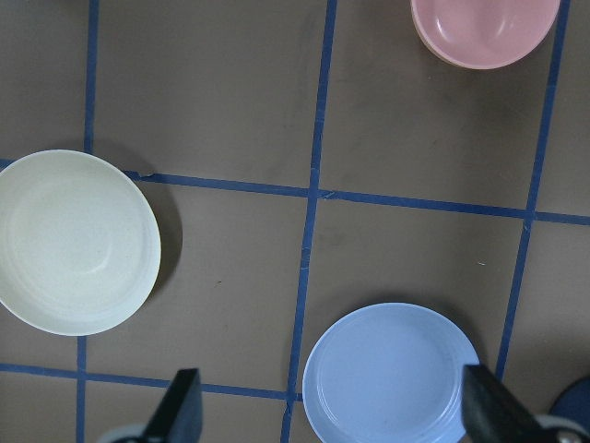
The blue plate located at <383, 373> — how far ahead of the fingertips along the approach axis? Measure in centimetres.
32.1 cm
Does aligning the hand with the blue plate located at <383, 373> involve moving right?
yep
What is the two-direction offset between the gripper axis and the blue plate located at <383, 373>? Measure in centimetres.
8.8 cm to the right, then 15.4 cm down
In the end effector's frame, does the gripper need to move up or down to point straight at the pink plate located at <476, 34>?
up
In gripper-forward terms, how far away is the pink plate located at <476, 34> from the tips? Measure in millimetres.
299 mm
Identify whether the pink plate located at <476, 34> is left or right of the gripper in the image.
right
